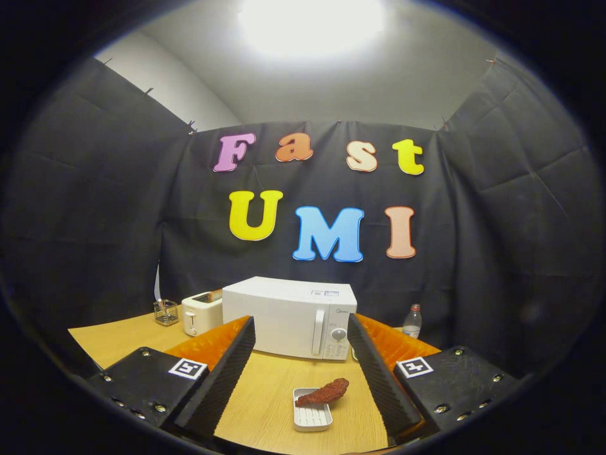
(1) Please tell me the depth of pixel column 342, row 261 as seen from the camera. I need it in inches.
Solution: The depth of pixel column 342, row 261 is 36.4 in.
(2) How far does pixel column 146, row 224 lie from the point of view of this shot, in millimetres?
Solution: The z-distance from the camera to pixel column 146, row 224 is 907 mm.
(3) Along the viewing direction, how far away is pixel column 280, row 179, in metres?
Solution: From the viewpoint of this photo, pixel column 280, row 179 is 1.059 m away.
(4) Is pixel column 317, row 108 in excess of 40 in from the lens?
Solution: Yes.
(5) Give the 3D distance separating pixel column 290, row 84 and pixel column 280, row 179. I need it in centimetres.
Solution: distance from pixel column 290, row 84 to pixel column 280, row 179 is roughly 172.3 cm
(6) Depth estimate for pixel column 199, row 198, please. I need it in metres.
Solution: The camera sees pixel column 199, row 198 at a depth of 1.079 m.
